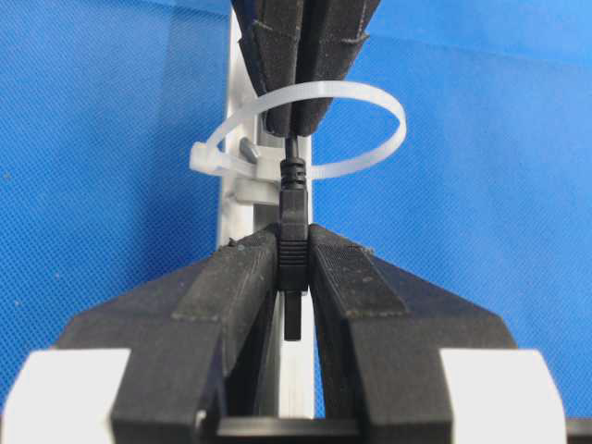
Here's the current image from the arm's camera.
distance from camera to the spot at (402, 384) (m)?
0.06 meters.
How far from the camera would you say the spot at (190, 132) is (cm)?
22 centimeters.
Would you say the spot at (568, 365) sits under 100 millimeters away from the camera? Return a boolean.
False
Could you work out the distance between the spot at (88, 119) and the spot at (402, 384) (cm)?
19 centimeters.
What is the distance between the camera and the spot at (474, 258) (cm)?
22 centimeters.
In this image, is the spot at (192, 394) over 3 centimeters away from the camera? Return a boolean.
True
